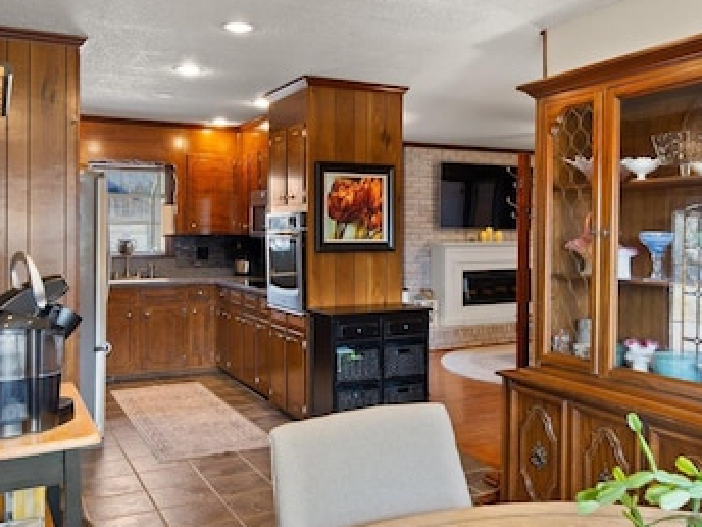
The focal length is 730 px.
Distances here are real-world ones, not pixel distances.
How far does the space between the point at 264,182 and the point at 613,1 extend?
419 centimetres

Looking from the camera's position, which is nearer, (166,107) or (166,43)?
(166,43)

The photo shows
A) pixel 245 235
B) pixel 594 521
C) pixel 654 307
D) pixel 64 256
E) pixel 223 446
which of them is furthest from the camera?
pixel 245 235

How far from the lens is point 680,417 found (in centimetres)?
245

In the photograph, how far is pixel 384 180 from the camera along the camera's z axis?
527cm

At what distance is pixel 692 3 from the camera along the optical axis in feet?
9.14

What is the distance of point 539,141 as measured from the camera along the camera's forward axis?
3266 millimetres

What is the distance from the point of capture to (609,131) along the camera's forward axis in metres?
2.85

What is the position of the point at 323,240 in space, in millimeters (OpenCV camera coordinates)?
(-184, -168, 5095)

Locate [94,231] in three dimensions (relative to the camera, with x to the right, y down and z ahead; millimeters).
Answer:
(-1587, -202, 4639)

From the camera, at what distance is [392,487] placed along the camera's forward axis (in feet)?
5.67

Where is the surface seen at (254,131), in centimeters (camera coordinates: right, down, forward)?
(-93, -128, 708)

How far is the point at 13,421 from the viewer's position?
206 centimetres

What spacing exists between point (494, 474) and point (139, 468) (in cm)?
205

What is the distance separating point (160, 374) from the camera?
271 inches

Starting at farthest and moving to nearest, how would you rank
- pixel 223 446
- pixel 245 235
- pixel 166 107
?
1. pixel 245 235
2. pixel 166 107
3. pixel 223 446

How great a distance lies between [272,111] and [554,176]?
2.98 meters

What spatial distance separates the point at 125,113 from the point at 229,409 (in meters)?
2.84

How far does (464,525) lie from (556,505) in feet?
0.85

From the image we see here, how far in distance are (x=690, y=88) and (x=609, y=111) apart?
35cm

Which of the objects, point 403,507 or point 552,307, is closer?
point 403,507

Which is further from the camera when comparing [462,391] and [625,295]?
[462,391]

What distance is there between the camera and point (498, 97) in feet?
18.5
